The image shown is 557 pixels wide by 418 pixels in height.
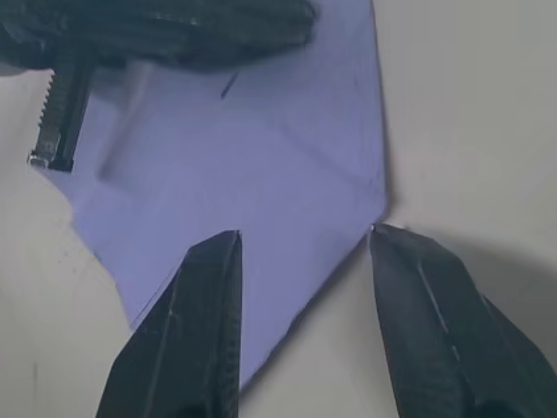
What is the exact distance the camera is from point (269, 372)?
0.124 metres

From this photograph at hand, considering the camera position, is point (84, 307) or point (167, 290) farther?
point (84, 307)

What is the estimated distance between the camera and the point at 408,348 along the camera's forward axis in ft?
0.262

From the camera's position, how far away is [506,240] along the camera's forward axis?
3.98 inches

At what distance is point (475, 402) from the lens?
0.198ft

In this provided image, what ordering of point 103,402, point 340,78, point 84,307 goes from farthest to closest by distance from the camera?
point 84,307, point 340,78, point 103,402

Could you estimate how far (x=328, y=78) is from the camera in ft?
0.442

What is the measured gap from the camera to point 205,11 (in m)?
0.134

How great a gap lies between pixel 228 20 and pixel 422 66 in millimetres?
52

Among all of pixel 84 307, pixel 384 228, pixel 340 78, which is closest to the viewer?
pixel 384 228

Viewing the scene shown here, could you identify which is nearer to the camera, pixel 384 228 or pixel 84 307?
pixel 384 228

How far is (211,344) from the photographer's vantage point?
0.067 meters

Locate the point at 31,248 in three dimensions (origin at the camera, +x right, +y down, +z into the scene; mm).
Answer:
(-107, 17, 220)

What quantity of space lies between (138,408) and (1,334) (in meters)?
0.191

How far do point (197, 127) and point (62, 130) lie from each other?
0.042 meters

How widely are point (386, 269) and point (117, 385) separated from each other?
0.047 meters

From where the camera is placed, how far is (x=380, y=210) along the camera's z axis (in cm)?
11.7

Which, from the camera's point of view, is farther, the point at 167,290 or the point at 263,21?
the point at 263,21

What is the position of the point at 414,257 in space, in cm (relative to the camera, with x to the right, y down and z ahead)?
(2.1, 0.7, 7.9)

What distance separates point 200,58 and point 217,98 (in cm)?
1.3

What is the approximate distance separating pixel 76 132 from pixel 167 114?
33 millimetres

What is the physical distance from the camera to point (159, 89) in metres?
0.185

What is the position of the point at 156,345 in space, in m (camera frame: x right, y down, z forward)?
(-0.016, 0.018, 0.067)
